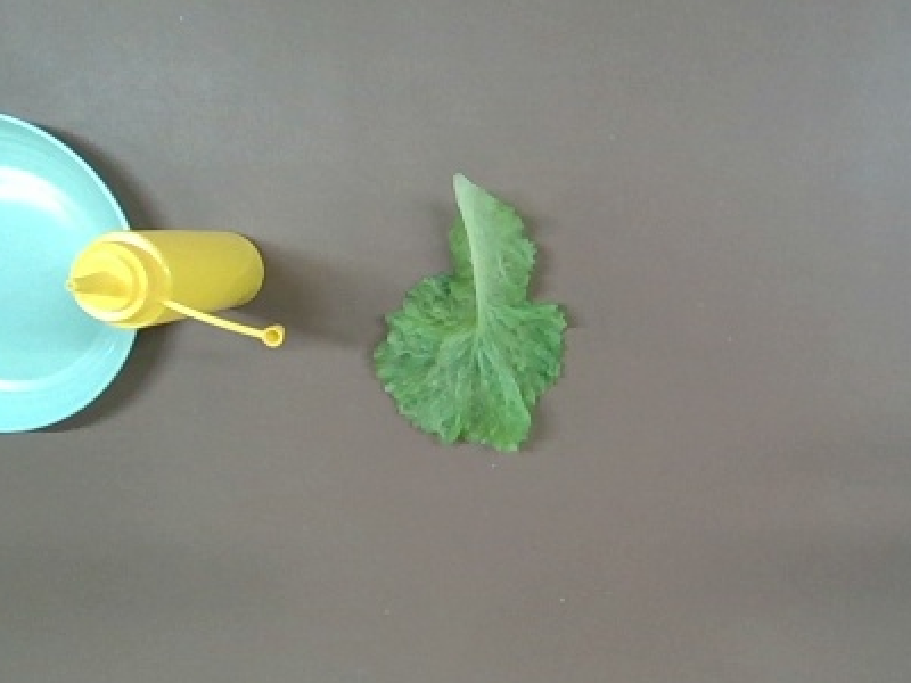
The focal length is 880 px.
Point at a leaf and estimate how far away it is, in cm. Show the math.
Pixel: (470, 354)
Opposite edges: (431, 433), (526, 236)
Apparent size = √((526 - 431)² + (433 - 236)²) = 219 px
Real size ≈ 14.1 cm
Distance = focal length × real size / apparent size = 880 × 14.1 / 219 = 56.7 cm
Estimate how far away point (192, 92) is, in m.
0.54
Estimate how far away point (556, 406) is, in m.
0.58
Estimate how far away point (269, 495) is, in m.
0.59
